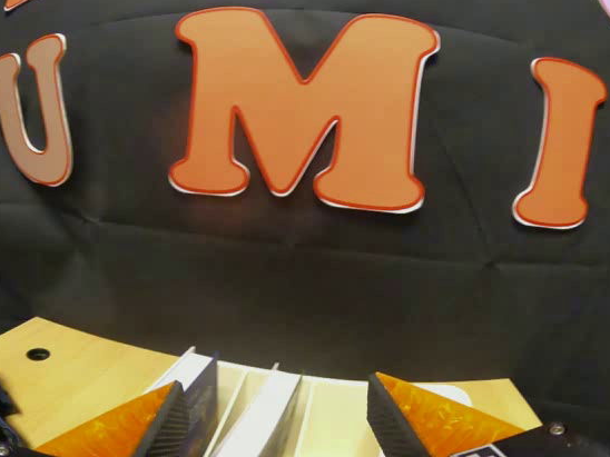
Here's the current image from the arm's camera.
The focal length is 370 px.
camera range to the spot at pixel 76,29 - 42.7 centimeters
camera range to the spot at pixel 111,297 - 60.1 centimeters
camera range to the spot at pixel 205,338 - 61.1 centimeters
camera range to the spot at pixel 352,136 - 43.9 centimeters
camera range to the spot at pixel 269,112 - 44.1 centimeters
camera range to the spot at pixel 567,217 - 44.5 centimeters
